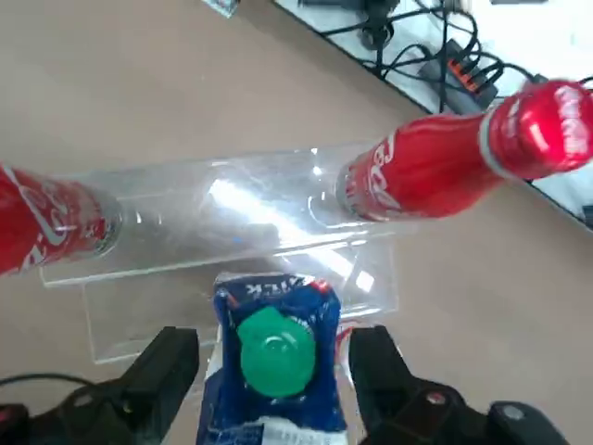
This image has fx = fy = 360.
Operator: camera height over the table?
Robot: 42.7 cm.
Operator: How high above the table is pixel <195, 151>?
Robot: 0.0 cm.
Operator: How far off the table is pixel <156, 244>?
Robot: 15.2 cm.
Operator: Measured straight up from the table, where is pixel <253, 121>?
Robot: 0.0 cm.
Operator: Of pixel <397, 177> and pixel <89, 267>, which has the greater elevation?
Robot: Pixel <397, 177>.
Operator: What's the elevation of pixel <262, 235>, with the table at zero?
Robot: 15.0 cm.
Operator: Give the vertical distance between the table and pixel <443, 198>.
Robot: 28.2 cm.
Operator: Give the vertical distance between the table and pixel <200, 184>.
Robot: 15.2 cm.
